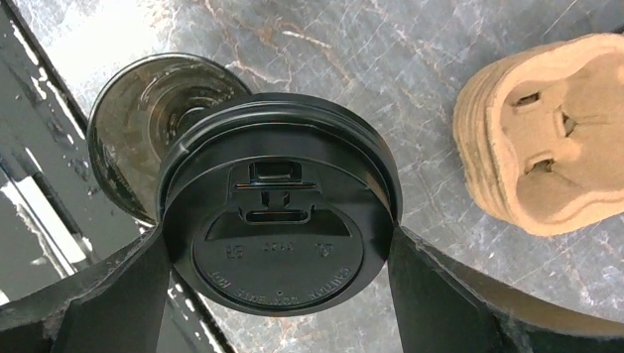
the depth at the surface at (258, 62)? [inches] Number only. -> 11.7
Determine the distance from the surface at (520, 1) to the surface at (258, 62). [inches] Number only. -> 7.5
Which sits in front relative to the camera, the surface at (118, 38) or the surface at (143, 142)? -> surface at (143, 142)
Find the depth of the surface at (520, 1). [inches] Number only. -> 12.4
I want to know how far the surface at (305, 164) is from the camera. [inches] Number only. -> 4.7
